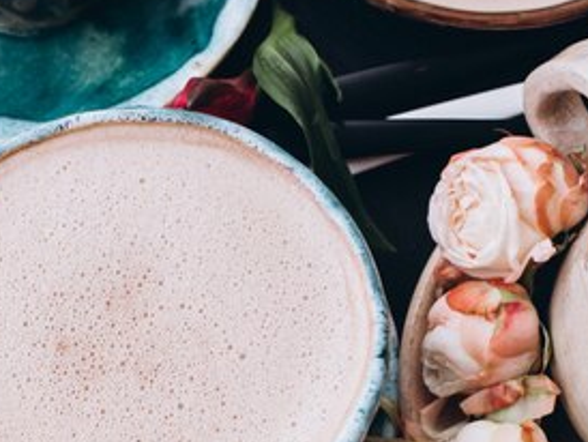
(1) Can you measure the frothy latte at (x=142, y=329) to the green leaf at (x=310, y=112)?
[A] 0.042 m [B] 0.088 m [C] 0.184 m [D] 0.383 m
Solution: [B] 0.088 m
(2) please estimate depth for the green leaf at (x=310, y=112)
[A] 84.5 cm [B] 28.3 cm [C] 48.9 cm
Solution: [C] 48.9 cm
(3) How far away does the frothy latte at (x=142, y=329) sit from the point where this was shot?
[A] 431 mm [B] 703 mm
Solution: [A] 431 mm
